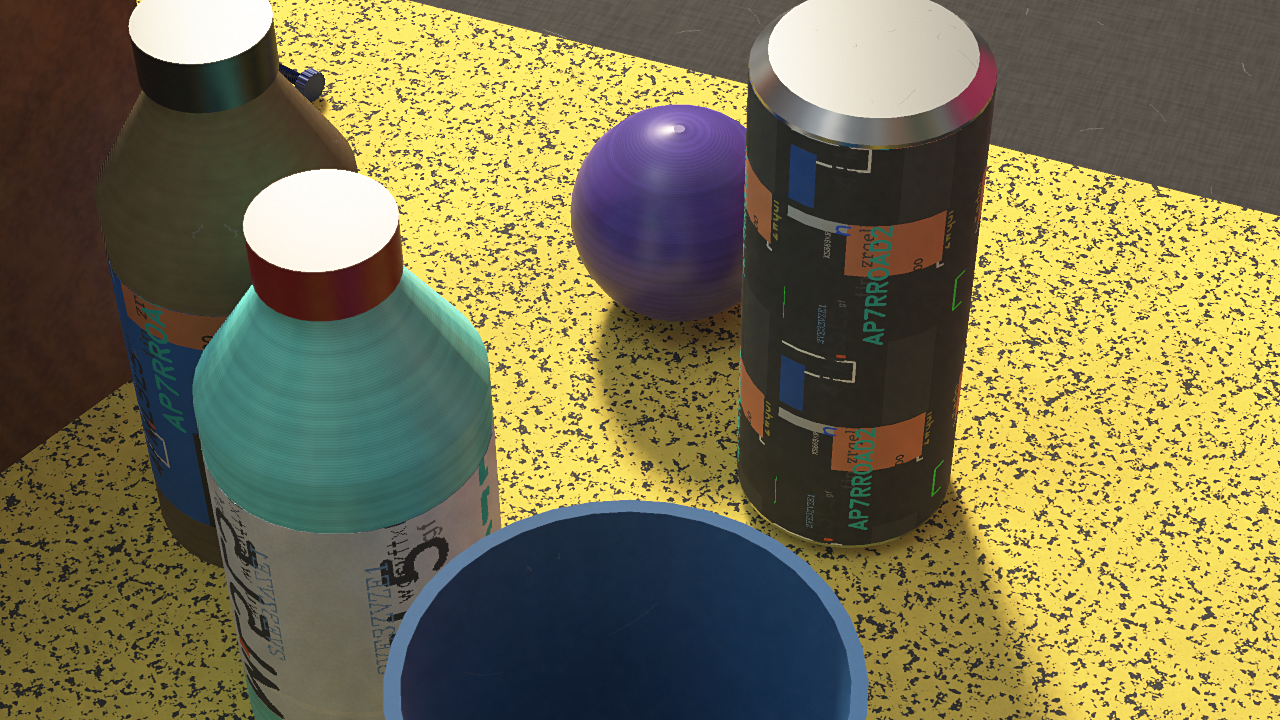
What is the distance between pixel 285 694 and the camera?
1.789 feet

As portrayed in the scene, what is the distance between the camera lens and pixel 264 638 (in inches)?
21.07

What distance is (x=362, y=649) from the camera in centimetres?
52.6

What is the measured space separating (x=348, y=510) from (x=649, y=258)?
15.7cm

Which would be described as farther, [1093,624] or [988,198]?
[988,198]

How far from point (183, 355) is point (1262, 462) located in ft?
0.89

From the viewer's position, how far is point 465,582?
461 millimetres

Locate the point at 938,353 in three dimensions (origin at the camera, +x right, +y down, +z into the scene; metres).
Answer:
(0.068, -0.001, 0.566)

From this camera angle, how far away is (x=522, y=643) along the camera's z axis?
48.0 cm

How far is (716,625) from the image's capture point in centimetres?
48.0

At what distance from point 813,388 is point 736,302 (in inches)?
3.38

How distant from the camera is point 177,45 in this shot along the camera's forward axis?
51.7 centimetres

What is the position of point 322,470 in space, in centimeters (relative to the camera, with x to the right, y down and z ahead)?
(-6.2, 2.2, 49.0)

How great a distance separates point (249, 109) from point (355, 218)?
59 mm

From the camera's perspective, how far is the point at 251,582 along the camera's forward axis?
52.3 centimetres

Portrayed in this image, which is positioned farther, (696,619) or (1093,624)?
(1093,624)

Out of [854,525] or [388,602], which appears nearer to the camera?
[388,602]
